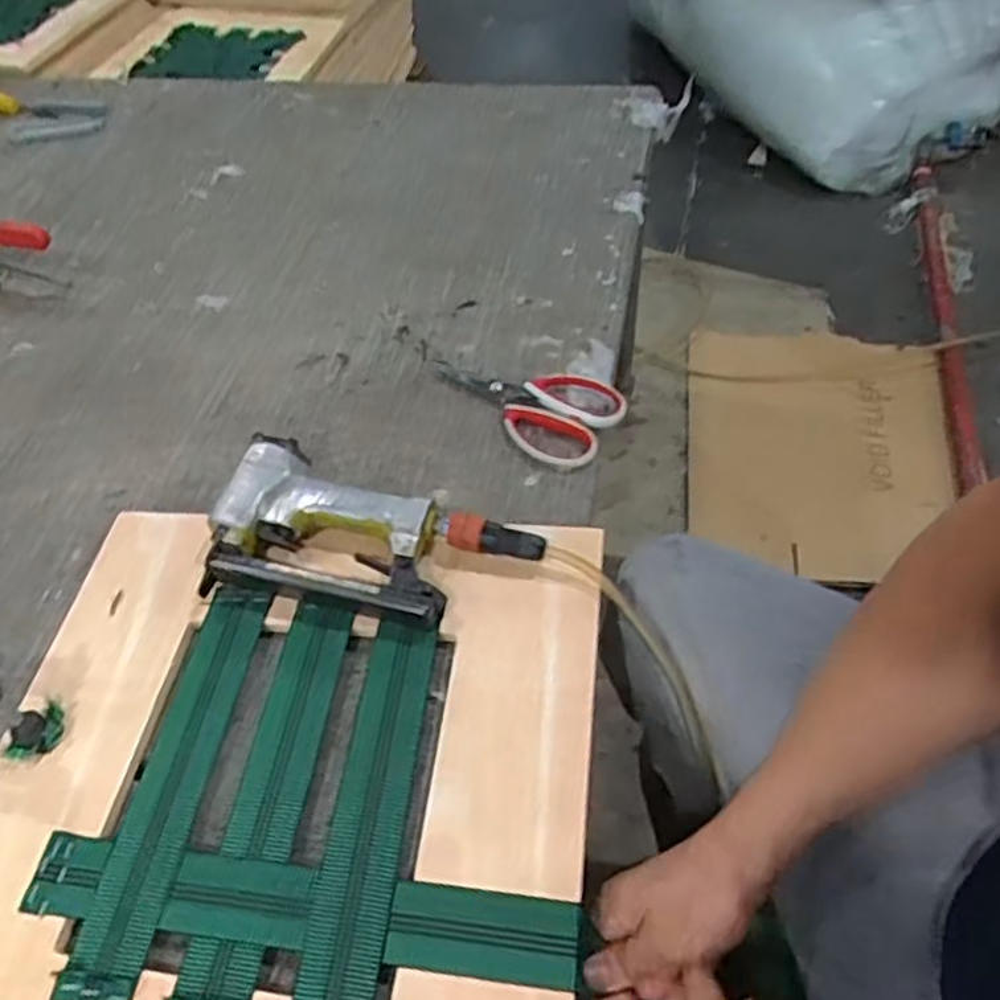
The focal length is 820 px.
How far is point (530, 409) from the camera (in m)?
0.745
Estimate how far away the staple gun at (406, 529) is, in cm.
63.1
